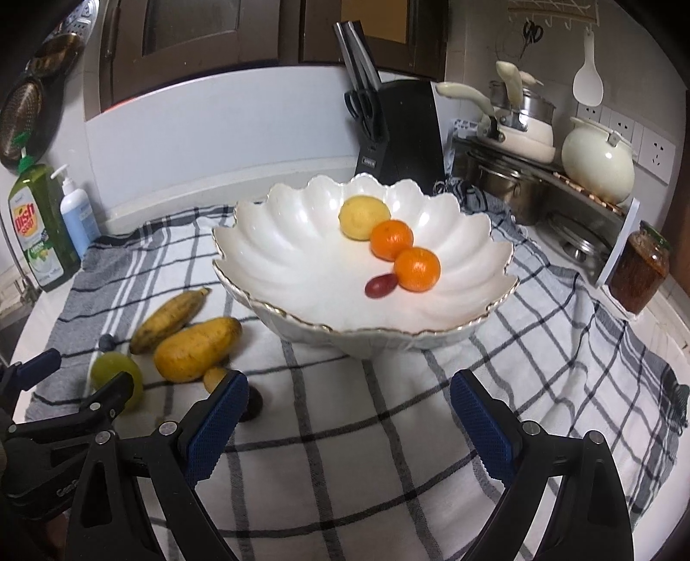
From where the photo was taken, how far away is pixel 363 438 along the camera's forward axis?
0.159 m

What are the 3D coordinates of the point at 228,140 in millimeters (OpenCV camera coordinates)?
(-209, -272, 370)

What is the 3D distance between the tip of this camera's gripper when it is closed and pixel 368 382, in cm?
7.0

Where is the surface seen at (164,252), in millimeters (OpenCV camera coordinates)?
(-269, -65, 319)

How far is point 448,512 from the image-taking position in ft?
0.381

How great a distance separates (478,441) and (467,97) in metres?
0.454

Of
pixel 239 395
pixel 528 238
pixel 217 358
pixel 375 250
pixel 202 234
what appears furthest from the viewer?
pixel 528 238

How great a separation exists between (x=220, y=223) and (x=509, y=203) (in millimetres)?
509

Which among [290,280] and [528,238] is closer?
[290,280]

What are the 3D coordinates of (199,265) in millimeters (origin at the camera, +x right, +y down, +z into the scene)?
(-187, -39, 296)

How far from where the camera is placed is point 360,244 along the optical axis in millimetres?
321

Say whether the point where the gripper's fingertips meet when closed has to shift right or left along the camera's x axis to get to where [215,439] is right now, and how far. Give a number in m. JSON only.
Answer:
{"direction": "left", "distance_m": 0.047}

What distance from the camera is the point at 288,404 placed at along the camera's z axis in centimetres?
17.6

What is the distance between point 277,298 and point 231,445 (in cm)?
13.6

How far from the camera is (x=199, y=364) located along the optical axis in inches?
6.36

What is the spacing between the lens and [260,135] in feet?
1.276

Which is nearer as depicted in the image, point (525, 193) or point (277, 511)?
point (277, 511)

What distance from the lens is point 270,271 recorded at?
10.56 inches

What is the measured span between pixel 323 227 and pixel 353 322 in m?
0.160

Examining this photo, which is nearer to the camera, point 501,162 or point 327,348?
point 327,348

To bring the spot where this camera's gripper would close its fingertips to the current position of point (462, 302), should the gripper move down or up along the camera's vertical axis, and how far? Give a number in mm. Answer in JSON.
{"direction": "up", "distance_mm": 31}

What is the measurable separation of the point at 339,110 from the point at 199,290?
0.401m

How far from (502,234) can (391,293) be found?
0.269m

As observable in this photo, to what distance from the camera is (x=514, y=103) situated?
0.309 meters

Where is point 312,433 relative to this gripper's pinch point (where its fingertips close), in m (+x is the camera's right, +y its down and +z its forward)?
(-0.025, 0.055, 0.031)

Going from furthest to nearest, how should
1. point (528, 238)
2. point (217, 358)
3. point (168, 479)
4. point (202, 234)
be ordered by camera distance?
point (528, 238)
point (202, 234)
point (217, 358)
point (168, 479)

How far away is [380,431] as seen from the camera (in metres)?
0.163
